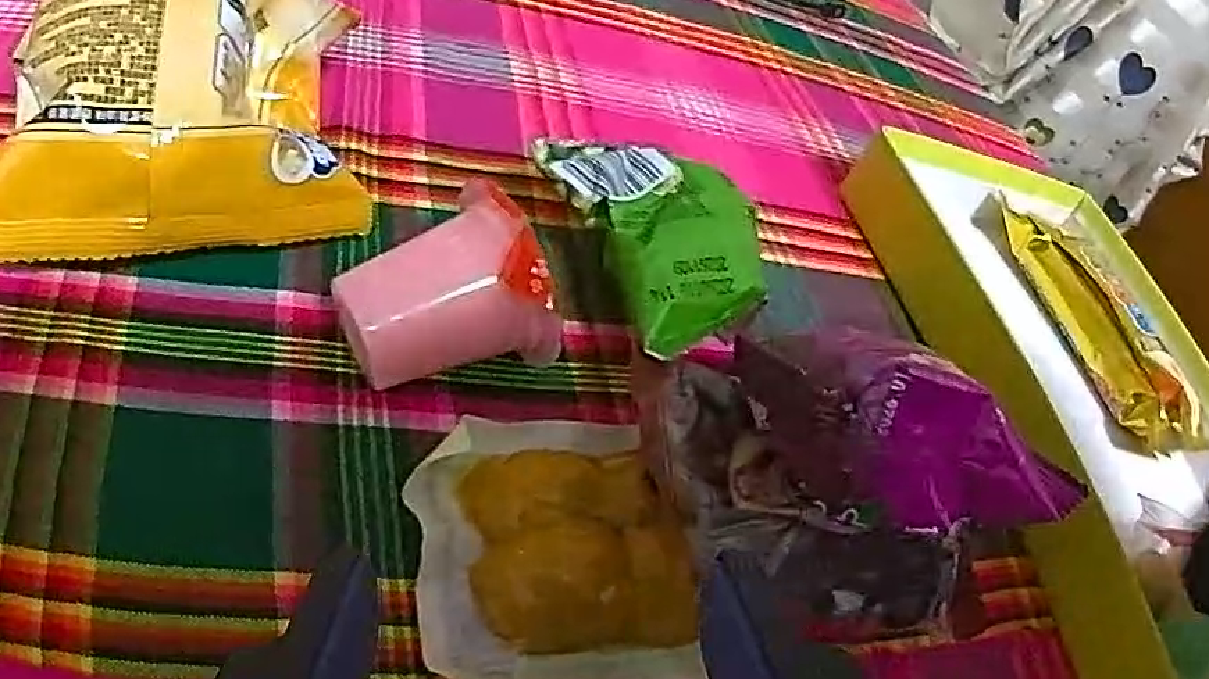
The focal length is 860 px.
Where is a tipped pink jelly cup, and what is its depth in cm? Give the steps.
Location: (441, 299)
Edge pixels: (338, 317), (545, 262)
Size in pixels = sqrt((545 - 338)**2 + (317 - 262)**2) = 214 px
Actual size ~ 4.6 cm
Distance from the camera = focal length * actual size / size in pixels = 860 * 4.6 / 214 = 18.5 cm
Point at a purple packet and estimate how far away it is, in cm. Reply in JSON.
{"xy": [899, 451], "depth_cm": 15.6}
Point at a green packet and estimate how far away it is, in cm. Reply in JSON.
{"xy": [677, 243], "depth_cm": 21.2}
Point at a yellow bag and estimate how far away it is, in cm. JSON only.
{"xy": [163, 118], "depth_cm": 17.4}
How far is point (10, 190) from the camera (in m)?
0.165
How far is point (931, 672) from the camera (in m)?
0.189
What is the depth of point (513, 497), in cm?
17.4
